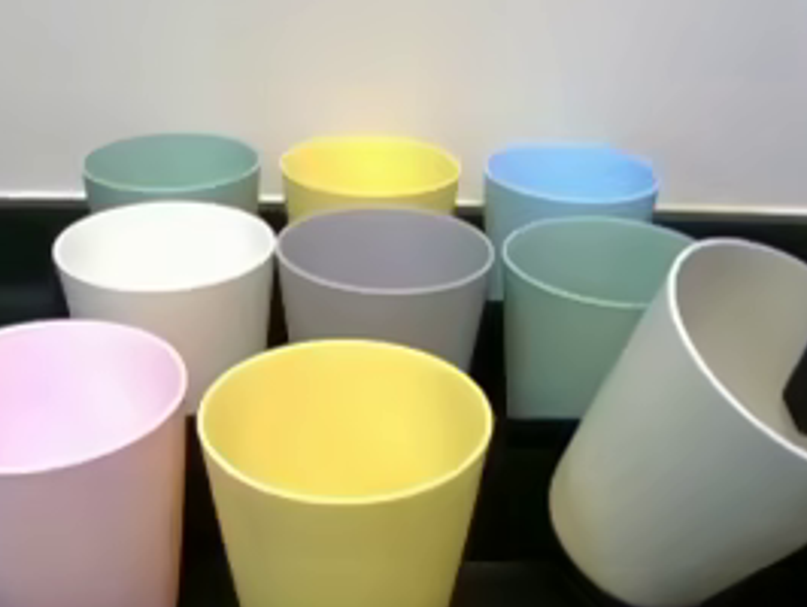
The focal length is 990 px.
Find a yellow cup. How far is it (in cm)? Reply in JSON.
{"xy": [344, 420], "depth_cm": 29.1}
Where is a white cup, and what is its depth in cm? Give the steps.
Position in the image: (696, 484)
Endpoints: (634, 332), (798, 547)
Size in pixels = √((798 − 634)² + (547 − 332)²) = 270 px
Real size ≈ 6.5 cm
Distance from the camera = focal length × real size / size in pixels = 990 × 6.5 / 270 = 23.8 cm
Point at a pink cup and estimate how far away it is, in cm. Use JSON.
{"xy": [34, 429], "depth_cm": 29.5}
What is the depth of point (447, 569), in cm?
26.2
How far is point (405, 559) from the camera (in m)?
0.245
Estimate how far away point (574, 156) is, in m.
0.469
